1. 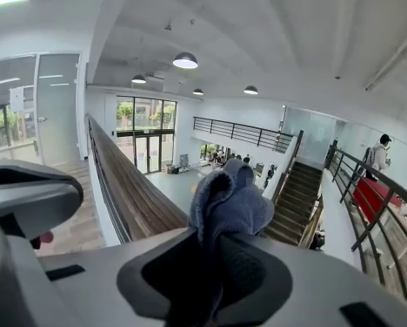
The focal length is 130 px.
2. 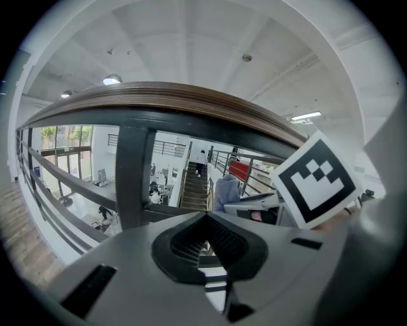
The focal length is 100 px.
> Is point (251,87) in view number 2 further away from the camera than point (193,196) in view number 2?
No
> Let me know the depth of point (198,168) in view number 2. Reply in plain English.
Close to 18.7 feet.
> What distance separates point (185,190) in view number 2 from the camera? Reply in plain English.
Its depth is about 15.0 feet.
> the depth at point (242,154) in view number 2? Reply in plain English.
7.4 feet, roughly.
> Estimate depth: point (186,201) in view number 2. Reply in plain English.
Somewhere near 13.7 feet.
